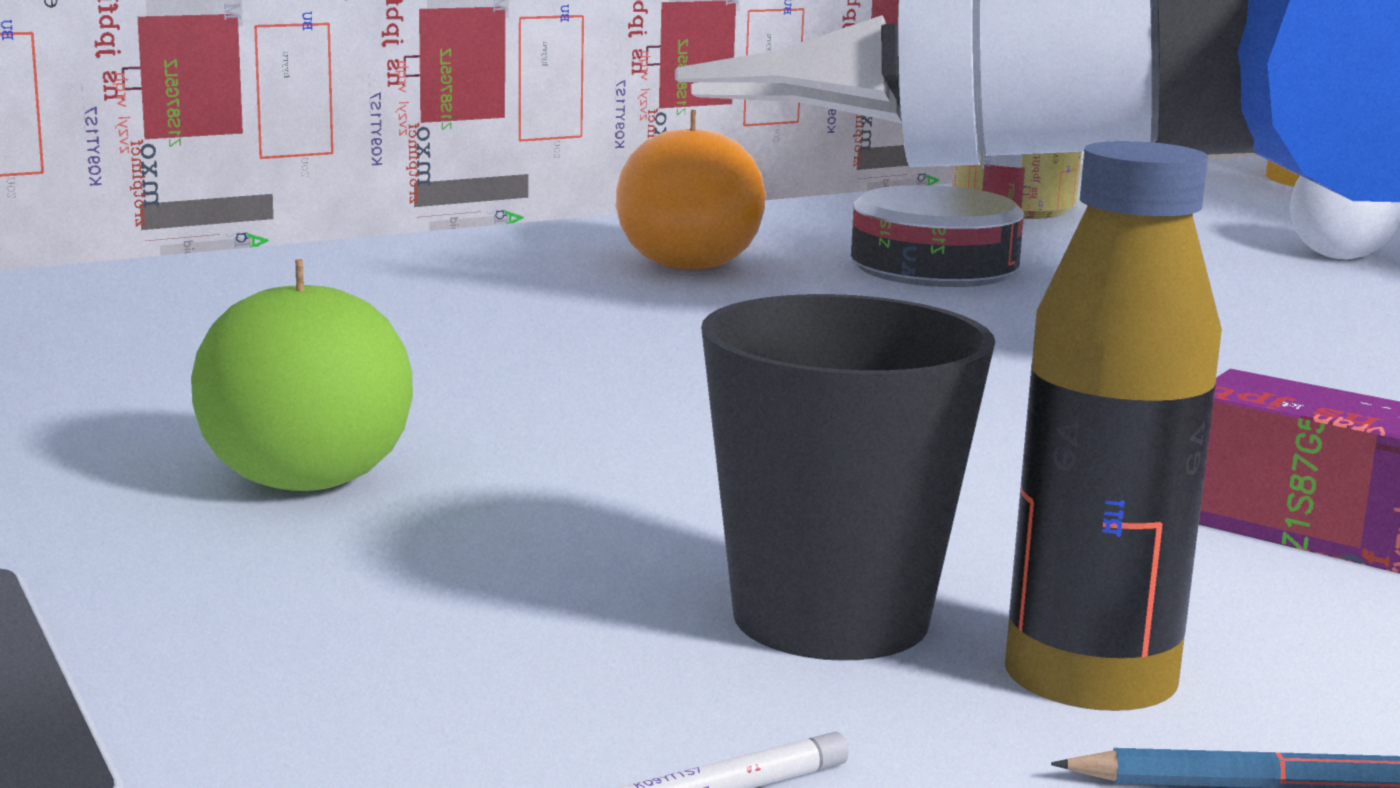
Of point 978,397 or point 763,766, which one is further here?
point 978,397

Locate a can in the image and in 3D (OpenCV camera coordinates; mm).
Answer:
[936,235], at (114, -76, 895)

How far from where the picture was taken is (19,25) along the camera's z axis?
3.554 ft

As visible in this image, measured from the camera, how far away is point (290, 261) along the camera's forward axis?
91.4 centimetres

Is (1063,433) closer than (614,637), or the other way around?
(1063,433)

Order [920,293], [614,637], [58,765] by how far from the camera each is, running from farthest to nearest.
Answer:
[920,293] > [614,637] > [58,765]

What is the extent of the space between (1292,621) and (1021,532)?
4.17 inches

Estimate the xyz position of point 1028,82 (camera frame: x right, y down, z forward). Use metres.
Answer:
(0.126, -0.120, 0.716)

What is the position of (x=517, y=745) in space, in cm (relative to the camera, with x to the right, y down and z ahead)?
(-4.5, 8.6, 45.4)

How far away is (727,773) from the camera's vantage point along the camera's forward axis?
1.412 feet

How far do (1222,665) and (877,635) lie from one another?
3.77 inches

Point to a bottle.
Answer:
[1116,438]

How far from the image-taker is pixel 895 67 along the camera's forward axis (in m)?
0.715

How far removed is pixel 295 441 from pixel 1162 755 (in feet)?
0.932

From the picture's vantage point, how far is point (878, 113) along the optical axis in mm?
783

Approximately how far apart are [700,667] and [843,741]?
0.206 feet

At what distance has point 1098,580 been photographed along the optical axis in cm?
47.1

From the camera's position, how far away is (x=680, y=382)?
743 mm

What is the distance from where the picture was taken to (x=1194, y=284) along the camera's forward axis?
457 mm
